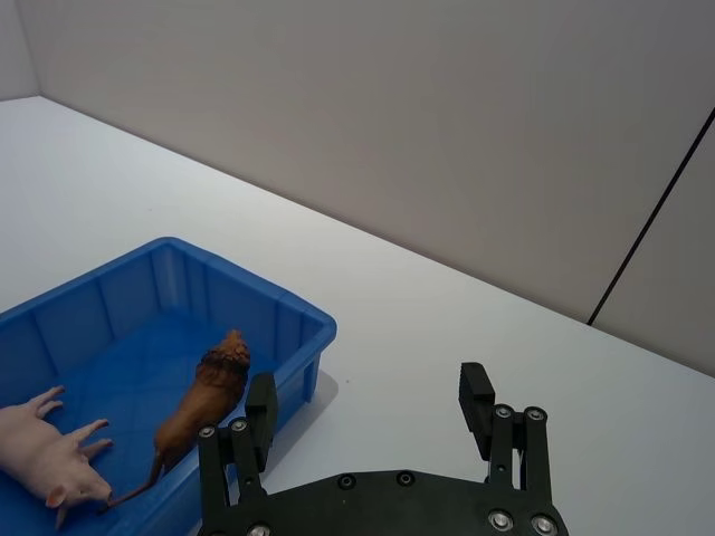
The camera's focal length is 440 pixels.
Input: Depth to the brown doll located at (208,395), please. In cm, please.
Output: Maybe 27.2 centimetres.
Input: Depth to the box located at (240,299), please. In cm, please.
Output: Maybe 35.0 centimetres.
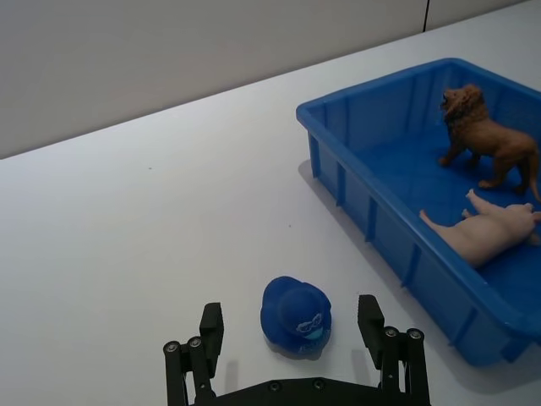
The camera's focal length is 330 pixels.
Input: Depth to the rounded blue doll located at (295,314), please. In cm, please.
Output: Maybe 19.0 centimetres.
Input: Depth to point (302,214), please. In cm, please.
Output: Maybe 30.3 centimetres.
